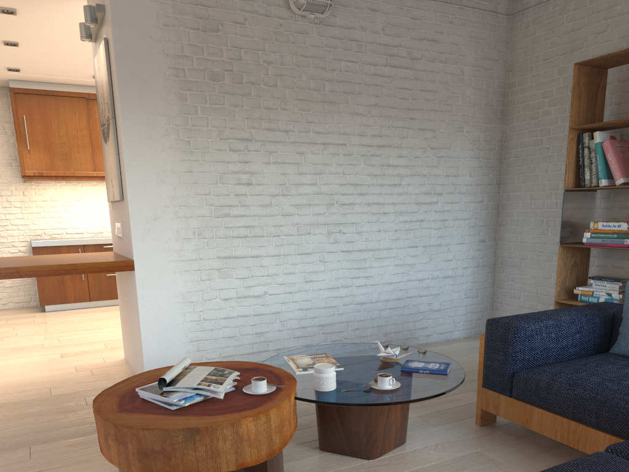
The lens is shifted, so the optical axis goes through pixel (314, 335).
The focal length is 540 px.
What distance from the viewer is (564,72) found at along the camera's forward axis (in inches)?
168

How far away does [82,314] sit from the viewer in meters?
6.76

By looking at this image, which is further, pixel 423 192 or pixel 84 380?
pixel 423 192

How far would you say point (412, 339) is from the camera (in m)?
4.83

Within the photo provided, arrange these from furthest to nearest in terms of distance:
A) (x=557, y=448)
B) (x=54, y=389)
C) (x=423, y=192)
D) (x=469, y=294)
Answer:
(x=469, y=294), (x=423, y=192), (x=54, y=389), (x=557, y=448)

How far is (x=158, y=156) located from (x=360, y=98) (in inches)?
64.5

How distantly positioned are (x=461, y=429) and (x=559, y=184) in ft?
8.43

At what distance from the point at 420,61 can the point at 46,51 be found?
146 inches

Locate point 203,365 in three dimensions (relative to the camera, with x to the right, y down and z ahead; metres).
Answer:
(-0.58, 0.15, 2.78)

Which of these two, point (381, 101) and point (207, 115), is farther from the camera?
point (381, 101)

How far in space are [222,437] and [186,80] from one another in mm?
2603

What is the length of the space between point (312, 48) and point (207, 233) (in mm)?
1554

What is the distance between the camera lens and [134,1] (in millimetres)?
3302

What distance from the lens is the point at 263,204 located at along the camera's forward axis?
394cm

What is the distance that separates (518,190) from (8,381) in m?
4.53

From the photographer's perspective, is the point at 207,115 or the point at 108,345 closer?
the point at 207,115

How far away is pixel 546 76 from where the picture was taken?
4.41m

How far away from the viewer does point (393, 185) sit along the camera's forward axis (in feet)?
14.5

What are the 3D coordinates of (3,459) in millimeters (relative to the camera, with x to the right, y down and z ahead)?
(-1605, 637, 2763)

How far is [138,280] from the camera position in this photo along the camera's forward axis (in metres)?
3.63

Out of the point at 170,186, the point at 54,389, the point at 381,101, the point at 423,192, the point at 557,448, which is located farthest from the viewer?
the point at 423,192

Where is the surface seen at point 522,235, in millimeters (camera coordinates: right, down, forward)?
(1873, -902, 4825)

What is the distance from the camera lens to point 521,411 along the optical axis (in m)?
2.76
